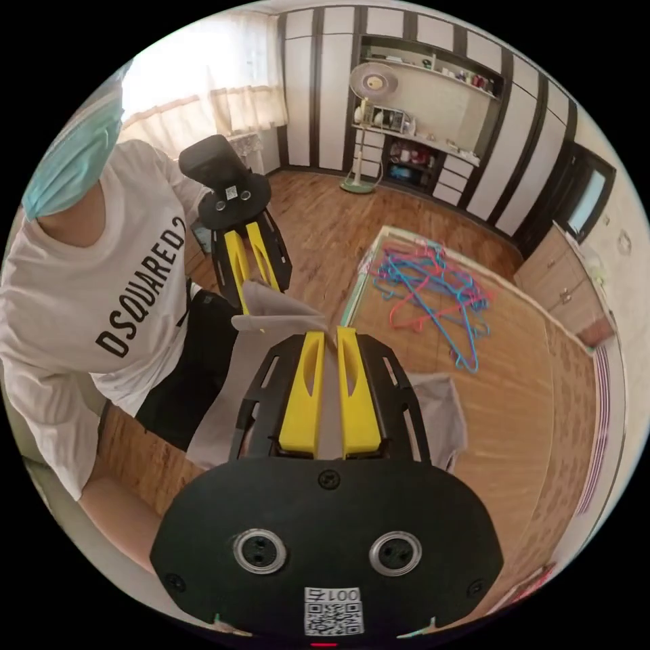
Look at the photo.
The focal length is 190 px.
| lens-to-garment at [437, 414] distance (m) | 0.431 |
